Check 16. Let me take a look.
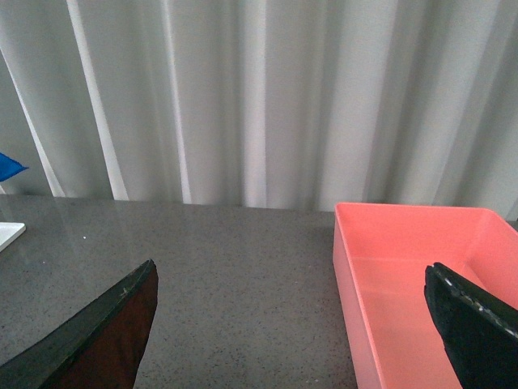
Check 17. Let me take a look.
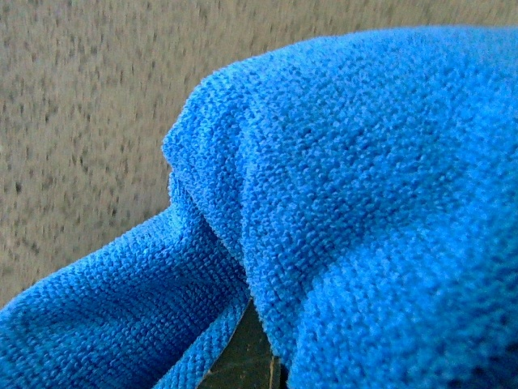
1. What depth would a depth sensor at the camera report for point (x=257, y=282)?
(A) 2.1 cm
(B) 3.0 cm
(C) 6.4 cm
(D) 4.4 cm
(C) 6.4 cm
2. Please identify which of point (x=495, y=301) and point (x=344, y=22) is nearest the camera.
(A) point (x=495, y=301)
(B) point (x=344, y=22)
(A) point (x=495, y=301)
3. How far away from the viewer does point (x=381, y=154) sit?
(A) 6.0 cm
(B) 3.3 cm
(A) 6.0 cm
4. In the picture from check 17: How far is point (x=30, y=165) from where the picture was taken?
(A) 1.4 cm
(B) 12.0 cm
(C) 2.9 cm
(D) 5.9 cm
(B) 12.0 cm
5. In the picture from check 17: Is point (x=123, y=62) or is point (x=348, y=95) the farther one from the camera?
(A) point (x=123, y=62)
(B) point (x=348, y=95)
(A) point (x=123, y=62)
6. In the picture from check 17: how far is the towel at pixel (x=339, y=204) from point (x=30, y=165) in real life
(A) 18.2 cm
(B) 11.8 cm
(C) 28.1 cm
(B) 11.8 cm
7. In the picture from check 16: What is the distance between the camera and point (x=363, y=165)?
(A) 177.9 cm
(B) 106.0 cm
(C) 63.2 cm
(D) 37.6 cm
(C) 63.2 cm
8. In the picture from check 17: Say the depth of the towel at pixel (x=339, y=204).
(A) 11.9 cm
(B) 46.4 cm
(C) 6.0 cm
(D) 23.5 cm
(C) 6.0 cm
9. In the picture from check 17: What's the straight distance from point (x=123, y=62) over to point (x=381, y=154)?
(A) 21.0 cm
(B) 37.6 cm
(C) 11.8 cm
(C) 11.8 cm
